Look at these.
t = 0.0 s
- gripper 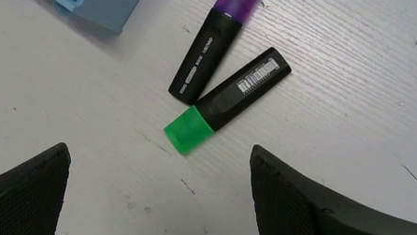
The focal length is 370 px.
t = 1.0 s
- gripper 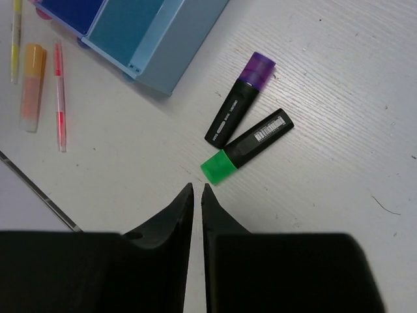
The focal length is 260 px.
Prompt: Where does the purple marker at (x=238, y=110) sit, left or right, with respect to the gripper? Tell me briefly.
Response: Right, that's it.

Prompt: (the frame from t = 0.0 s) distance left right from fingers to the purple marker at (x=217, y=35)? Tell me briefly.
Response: 0.038 m to the right, approximately.

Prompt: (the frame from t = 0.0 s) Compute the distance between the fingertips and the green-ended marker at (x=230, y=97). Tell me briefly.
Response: Around 0.134 m to the green-ended marker at (x=230, y=97).

